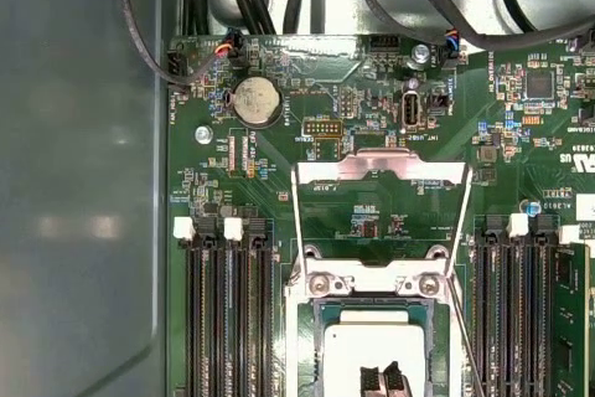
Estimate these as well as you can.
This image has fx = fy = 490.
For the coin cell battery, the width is 2 cm.
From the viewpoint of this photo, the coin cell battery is 21 cm away.
